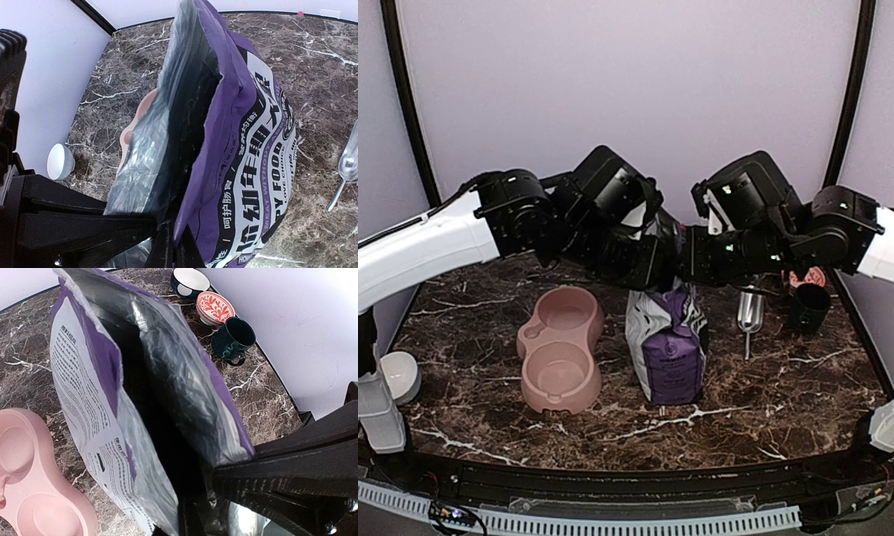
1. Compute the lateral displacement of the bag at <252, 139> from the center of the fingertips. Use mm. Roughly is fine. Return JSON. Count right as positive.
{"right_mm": 59}
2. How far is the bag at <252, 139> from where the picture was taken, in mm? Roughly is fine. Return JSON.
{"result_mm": 139}
